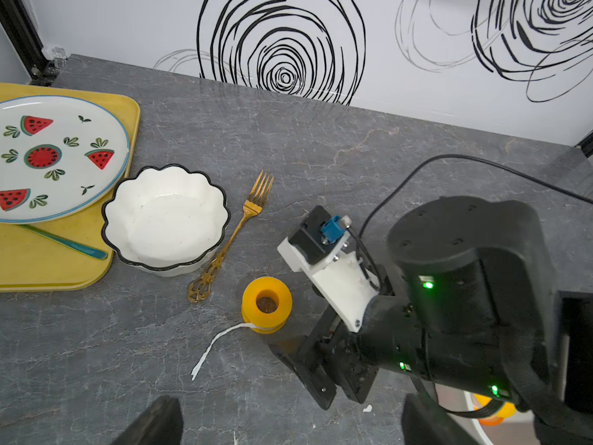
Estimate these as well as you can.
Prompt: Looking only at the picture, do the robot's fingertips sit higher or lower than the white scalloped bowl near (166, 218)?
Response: lower

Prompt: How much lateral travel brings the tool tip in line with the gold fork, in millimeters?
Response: 76 left

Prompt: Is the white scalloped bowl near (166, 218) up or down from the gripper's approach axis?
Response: down

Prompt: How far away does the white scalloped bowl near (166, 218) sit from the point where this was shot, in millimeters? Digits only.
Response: 375

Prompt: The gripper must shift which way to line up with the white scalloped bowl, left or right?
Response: left

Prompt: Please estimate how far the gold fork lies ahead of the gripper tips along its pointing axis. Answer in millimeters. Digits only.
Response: 288

